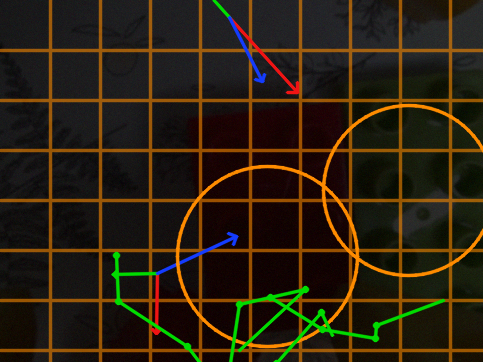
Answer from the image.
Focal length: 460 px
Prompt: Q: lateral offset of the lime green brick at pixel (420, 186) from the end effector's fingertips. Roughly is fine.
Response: 5 centimeters right

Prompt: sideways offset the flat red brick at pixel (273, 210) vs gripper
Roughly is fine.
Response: 2 centimeters right

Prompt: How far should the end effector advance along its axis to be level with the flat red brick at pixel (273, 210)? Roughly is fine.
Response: 1 centimeter

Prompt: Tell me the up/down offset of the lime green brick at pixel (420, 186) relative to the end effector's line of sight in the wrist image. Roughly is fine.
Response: 2 centimeters up

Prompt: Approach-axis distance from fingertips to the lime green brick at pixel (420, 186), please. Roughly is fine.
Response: 2 centimeters

